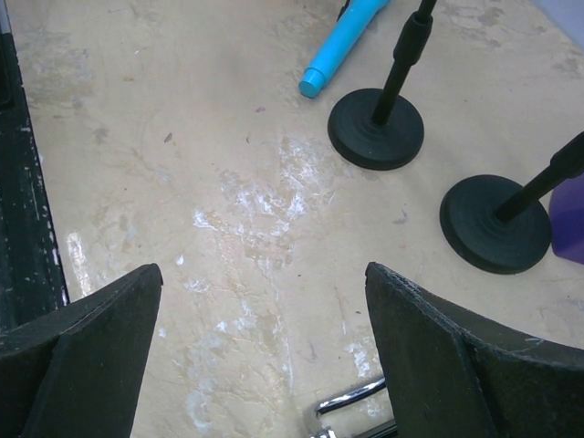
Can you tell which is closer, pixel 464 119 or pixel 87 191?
pixel 87 191

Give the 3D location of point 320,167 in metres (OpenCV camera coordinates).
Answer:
(0.031, -0.057, 0.444)

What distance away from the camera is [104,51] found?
0.496 meters

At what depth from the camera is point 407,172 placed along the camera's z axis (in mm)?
450

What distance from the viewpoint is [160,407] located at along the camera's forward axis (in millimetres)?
323

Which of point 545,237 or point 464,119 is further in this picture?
point 464,119

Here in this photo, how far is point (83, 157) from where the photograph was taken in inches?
16.70

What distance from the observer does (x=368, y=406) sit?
33.7 centimetres

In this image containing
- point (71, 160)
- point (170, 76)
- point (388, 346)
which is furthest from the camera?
point (170, 76)

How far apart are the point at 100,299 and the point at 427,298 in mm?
89

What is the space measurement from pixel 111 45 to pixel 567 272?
0.590 m

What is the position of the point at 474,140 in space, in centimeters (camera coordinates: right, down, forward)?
(21.4, -9.2, 47.9)

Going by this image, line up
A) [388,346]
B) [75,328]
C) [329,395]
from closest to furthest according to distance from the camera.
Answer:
[75,328] → [388,346] → [329,395]

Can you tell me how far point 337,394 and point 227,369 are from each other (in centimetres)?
9.7

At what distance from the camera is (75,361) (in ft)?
0.266

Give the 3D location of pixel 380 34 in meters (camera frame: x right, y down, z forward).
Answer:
(0.120, -0.251, 0.548)

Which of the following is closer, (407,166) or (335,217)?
(335,217)

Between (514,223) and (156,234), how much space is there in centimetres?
36.1

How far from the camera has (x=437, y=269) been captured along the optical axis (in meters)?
0.402

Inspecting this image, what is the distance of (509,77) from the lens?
53.0 cm

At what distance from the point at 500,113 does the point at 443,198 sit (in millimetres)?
154

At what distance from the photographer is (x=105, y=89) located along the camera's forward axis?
1.538ft

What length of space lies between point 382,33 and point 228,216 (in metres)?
0.344
